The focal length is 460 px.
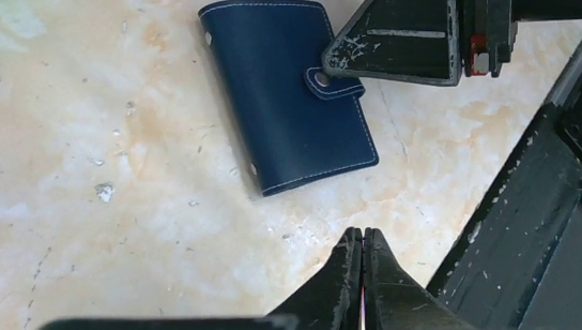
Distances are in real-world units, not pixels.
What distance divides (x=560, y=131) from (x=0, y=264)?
1.192 ft

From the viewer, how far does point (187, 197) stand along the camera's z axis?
0.784 feet

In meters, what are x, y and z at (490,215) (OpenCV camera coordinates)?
(0.136, 0.035, 0.299)

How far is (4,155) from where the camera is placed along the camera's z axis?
21.8cm

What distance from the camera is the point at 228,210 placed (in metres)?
0.24

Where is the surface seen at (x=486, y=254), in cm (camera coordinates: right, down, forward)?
(13.0, 6.0, 29.1)

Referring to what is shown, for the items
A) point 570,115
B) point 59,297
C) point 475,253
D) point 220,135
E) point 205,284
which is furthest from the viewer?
point 570,115

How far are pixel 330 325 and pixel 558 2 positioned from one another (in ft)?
0.61

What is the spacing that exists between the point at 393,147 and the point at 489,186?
0.08 metres

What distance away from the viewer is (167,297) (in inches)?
8.82

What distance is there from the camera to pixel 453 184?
0.975 feet

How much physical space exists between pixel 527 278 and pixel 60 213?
0.28 meters

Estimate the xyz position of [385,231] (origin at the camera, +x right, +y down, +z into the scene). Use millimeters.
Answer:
(57, 40, 271)

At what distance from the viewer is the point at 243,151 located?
25.5 cm

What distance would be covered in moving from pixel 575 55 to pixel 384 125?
0.731 feet

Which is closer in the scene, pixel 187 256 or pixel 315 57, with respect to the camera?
pixel 187 256

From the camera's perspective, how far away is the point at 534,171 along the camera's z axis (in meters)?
0.32

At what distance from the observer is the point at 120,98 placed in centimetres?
24.0

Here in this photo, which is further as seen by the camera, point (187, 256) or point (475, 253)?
point (475, 253)

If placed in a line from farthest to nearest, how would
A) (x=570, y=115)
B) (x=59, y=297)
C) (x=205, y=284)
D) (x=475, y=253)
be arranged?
(x=570, y=115)
(x=475, y=253)
(x=205, y=284)
(x=59, y=297)

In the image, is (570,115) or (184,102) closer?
(184,102)

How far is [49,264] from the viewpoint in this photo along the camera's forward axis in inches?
8.39

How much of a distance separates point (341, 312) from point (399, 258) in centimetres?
20.0
